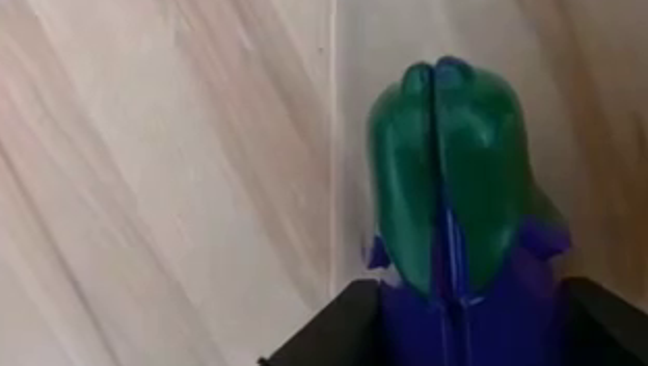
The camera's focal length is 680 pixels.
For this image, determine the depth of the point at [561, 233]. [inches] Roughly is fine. about 3 in
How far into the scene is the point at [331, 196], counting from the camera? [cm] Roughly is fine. about 12 cm
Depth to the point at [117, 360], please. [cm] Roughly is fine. about 15 cm
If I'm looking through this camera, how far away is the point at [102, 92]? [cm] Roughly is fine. about 13 cm
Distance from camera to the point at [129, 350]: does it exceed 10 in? nope
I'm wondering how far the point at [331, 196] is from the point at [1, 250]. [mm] about 81 mm
